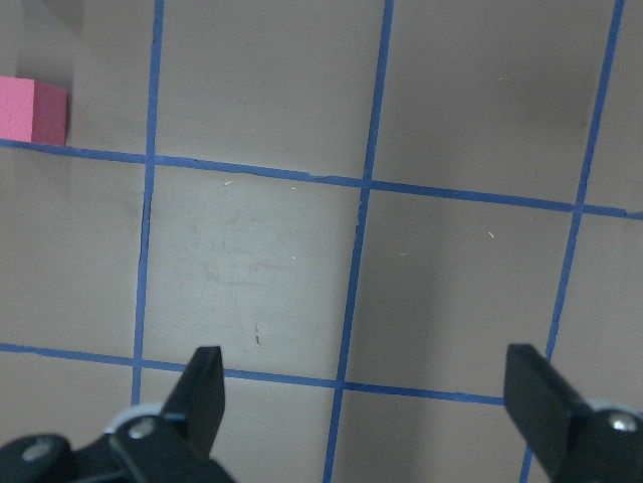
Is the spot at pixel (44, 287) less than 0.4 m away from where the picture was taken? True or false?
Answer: False
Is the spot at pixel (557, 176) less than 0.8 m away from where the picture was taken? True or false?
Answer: True
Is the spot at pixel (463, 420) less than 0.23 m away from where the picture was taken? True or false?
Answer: False
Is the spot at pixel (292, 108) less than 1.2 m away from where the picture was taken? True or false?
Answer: True
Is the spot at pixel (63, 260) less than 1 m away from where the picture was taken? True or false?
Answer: True
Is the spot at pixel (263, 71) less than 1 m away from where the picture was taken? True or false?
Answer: True
